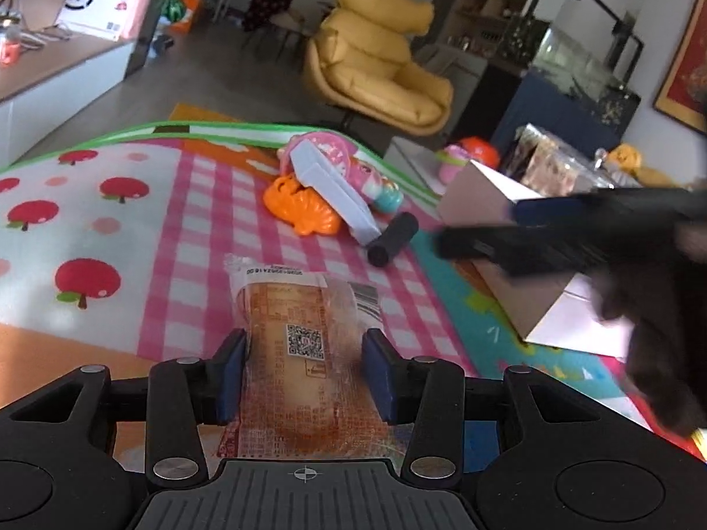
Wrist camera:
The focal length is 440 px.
The true width of the orange toy at x=297, y=205 is 0.03 m.
The length of the orange toy at x=297, y=205 is about 0.06 m.
The orange toy at x=297, y=205 lies at roughly 0.29 m from the camera.
